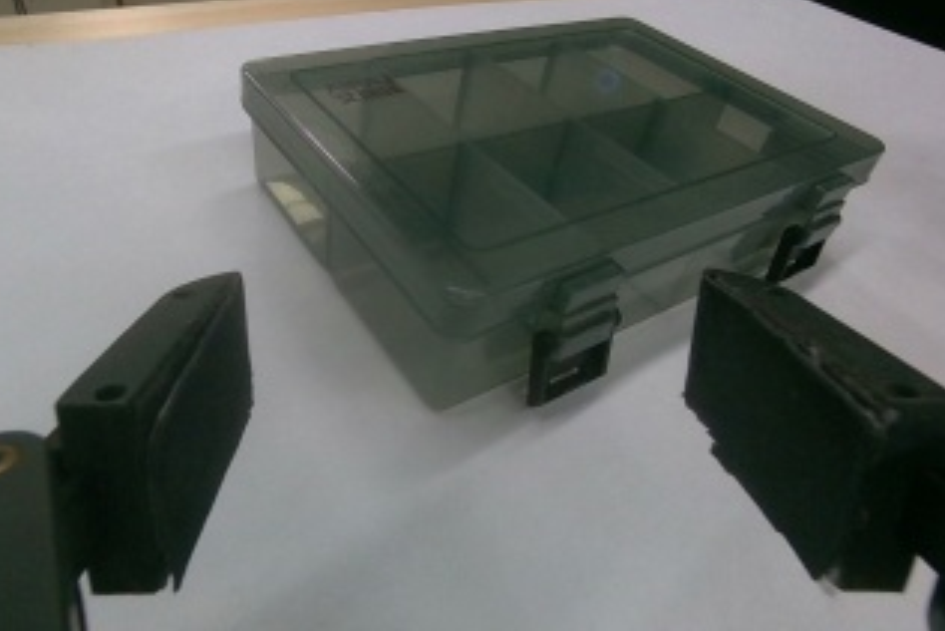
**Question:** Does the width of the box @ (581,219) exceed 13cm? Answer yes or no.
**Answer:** Yes

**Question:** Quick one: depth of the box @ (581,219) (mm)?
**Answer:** 177

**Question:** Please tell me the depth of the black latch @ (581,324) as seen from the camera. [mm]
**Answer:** 170

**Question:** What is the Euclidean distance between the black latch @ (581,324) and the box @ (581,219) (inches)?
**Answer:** 1.1

